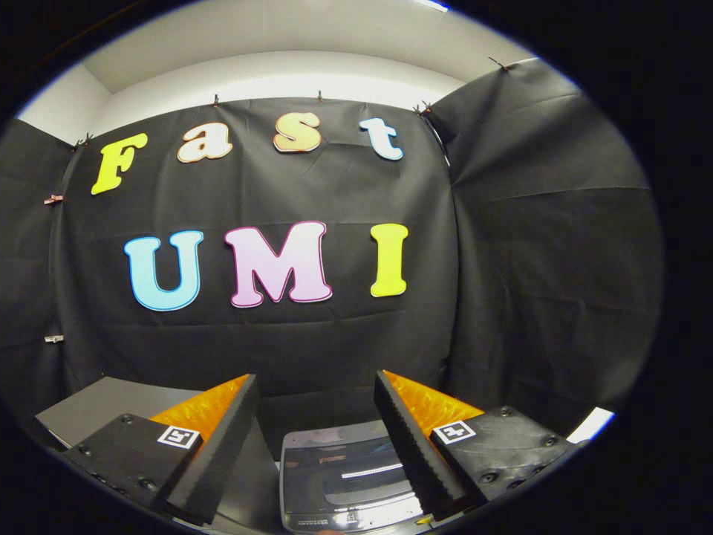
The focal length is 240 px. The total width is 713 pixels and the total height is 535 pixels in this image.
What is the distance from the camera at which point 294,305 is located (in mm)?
820

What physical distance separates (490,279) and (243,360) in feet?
3.429

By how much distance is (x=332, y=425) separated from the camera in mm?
836

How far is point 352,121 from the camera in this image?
3.096 ft

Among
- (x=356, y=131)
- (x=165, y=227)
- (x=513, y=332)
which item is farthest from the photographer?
(x=356, y=131)

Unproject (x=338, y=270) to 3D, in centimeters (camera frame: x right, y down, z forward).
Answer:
(-6.6, 1.4, 88.0)

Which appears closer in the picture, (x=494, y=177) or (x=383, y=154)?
(x=494, y=177)

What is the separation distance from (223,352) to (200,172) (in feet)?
2.633

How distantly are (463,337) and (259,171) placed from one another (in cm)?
119.4

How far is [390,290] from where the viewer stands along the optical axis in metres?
0.946

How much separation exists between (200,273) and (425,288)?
2.937ft

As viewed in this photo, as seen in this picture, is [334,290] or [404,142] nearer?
[334,290]

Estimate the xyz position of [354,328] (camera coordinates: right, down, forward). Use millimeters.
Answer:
(-2, 267, 889)

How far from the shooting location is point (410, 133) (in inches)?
40.79

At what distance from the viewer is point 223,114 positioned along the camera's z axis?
732 millimetres

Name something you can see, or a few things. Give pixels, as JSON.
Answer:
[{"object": "grey counter", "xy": [109, 409]}, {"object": "washer", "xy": [347, 484]}]

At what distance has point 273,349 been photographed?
78.5cm

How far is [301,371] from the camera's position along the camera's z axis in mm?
813
